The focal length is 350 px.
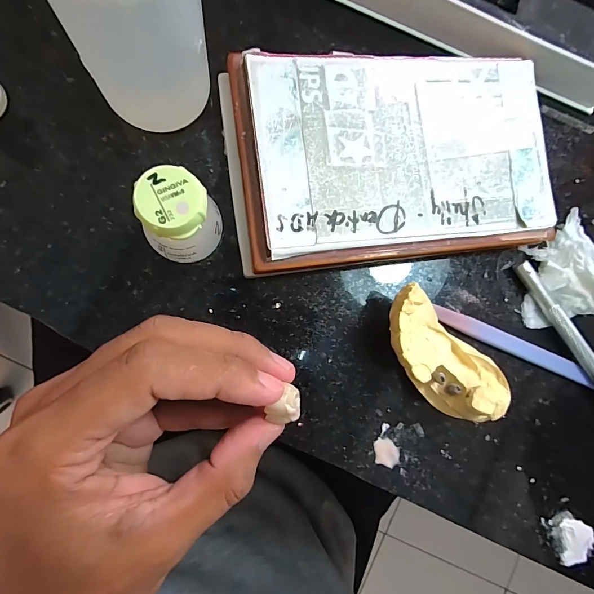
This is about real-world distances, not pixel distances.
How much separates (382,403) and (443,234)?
87 mm

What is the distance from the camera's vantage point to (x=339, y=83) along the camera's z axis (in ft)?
0.51

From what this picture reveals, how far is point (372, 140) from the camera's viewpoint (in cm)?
15.7

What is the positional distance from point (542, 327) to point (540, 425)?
52 mm

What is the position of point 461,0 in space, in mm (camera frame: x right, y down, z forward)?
(80, -144, 170)

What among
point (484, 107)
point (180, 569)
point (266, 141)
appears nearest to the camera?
point (266, 141)

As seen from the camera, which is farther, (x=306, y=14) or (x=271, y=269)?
(x=306, y=14)

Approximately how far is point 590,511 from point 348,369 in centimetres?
15.6

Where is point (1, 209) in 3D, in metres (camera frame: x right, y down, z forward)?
(-0.127, -0.038, 0.151)

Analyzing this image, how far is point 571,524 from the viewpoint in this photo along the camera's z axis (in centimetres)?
18.6

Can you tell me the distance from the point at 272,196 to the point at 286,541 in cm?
35.2

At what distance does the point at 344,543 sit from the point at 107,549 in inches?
14.69

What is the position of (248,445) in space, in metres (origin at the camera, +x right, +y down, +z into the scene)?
(-0.018, 0.054, 0.128)

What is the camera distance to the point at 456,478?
179 mm

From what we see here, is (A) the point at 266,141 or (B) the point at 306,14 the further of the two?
(B) the point at 306,14

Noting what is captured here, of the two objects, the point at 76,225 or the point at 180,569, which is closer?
the point at 76,225

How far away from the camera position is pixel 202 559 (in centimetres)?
29.6

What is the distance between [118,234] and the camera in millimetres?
159

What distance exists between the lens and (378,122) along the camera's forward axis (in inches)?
6.24

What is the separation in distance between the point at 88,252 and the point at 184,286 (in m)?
0.04

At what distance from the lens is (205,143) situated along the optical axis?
6.53 inches

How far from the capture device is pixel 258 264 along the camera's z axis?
15.0cm

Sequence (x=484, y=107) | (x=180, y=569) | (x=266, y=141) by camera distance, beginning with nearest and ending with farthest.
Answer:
(x=266, y=141)
(x=484, y=107)
(x=180, y=569)
